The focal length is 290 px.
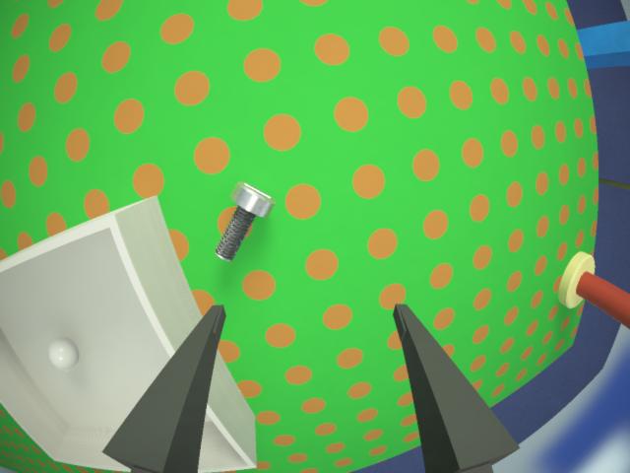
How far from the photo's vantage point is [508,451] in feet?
0.165

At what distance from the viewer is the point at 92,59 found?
5.92 inches

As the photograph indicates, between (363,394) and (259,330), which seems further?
(363,394)

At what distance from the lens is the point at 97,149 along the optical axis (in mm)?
174

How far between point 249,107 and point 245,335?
0.189 m

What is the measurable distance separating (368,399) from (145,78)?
1.266 ft

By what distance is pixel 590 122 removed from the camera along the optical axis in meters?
0.249

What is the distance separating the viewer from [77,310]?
202 mm

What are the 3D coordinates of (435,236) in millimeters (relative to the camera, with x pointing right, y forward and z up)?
(110, 246, 0)

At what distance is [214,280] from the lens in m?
0.221

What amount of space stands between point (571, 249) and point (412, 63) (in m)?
0.351

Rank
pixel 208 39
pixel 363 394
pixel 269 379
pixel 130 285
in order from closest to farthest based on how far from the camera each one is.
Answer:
1. pixel 208 39
2. pixel 130 285
3. pixel 269 379
4. pixel 363 394

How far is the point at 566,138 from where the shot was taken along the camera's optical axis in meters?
0.247

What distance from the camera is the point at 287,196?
21.3 centimetres

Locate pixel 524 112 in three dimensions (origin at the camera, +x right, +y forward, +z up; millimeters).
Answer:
(222, 227, 131)

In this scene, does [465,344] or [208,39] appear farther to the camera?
[465,344]

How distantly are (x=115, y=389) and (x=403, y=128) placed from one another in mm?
392

